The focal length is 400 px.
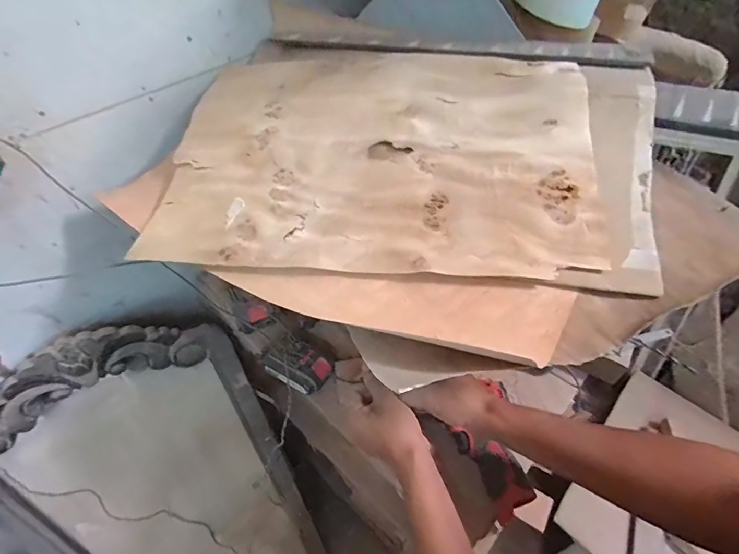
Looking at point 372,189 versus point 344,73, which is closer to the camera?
point 372,189

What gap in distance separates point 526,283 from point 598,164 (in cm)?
15.9

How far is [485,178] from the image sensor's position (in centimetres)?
42.0

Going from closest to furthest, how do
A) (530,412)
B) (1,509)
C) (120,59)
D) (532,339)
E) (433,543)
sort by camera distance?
1. (532,339)
2. (433,543)
3. (530,412)
4. (120,59)
5. (1,509)

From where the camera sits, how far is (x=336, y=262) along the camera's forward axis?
40.7 cm

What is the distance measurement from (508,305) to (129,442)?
3.805 feet

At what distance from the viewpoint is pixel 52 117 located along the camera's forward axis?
0.487 meters

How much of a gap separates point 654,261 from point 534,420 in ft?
0.634

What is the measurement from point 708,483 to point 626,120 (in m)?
0.356

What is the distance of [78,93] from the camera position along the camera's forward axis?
1.620 ft

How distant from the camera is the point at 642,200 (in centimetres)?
39.5

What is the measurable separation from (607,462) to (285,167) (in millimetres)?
460

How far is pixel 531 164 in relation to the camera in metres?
0.422

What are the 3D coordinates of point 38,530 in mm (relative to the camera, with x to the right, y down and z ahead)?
(-573, 439, 698)

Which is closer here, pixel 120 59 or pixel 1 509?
pixel 120 59

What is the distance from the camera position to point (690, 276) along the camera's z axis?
0.345 metres

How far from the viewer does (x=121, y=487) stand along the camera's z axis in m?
0.989

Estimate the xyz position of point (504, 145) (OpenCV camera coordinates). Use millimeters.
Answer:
(146, -143, 437)

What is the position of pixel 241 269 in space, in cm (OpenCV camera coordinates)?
(-13.4, -0.7, 42.1)

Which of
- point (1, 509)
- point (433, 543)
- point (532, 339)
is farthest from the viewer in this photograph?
point (1, 509)

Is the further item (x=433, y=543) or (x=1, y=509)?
(x=1, y=509)

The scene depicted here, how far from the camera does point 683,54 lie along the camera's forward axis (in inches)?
22.44

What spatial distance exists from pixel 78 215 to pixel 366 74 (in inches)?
17.49
